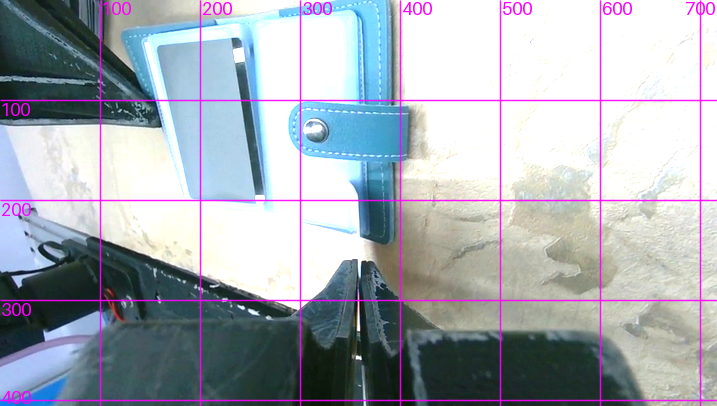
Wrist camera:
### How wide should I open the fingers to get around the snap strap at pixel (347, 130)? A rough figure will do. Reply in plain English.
To fit around the snap strap at pixel (347, 130), the fingers should spread 2 cm.

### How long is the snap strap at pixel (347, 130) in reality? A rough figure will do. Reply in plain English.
Judging from the image, the snap strap at pixel (347, 130) is about 5 cm long.

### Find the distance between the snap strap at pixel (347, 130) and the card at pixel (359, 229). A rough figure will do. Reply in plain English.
Taking depth into account, the snap strap at pixel (347, 130) and the card at pixel (359, 229) are 5 cm apart.

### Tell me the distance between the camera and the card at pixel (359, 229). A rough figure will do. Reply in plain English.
Seen from the camera, the card at pixel (359, 229) lies at a depth of 17 cm.

